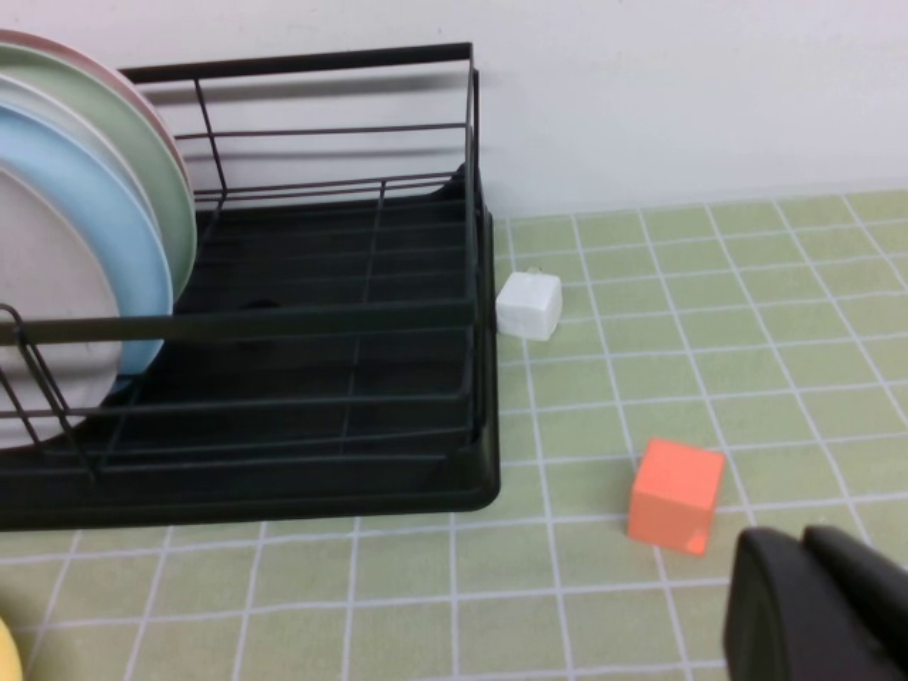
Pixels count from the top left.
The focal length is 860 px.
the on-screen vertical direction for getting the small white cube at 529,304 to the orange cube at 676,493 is down
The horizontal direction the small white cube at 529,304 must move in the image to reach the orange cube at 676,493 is right.
